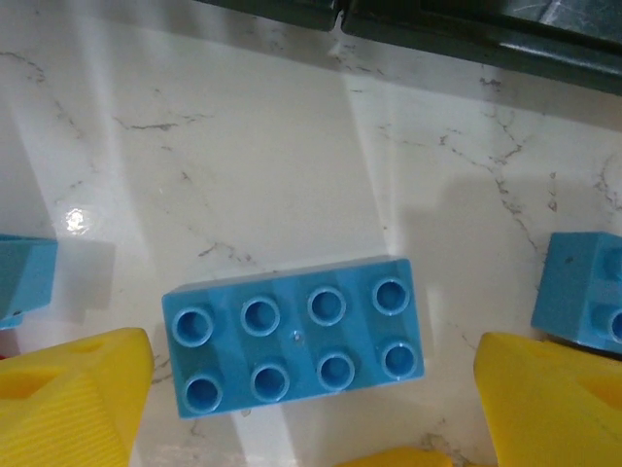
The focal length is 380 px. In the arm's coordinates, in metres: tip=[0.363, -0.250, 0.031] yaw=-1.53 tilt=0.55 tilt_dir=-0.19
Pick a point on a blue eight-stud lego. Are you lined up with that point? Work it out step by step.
Blue eight-stud lego: pixel (291, 336)
Going straight down, the gripper lands at: (312, 347)
Offset right in the picture: about -0.006 m
Offset up in the picture: about 0.003 m
Picture right, in the arm's axes = (cos(yaw), sin(yaw)) = (cos(-1.53), sin(-1.53)) = (0.041, -0.999)
Picture up, in the arm's axes = (-sin(yaw), cos(yaw)) = (0.999, 0.041)
Move = offset right * picture right + offset up * picture up = -0.006 * (0.041, -0.999) + 0.003 * (0.999, 0.041) = (0.003, 0.006) m
Goal = tip + move = (0.363, -0.250) + (0.003, 0.006) = (0.366, -0.244) m
Length of the move = sqrt(0.003^2 + 0.006^2) = 0.007 m
Lined up (within 0.02 m)? 0.007 < 0.02, so yes
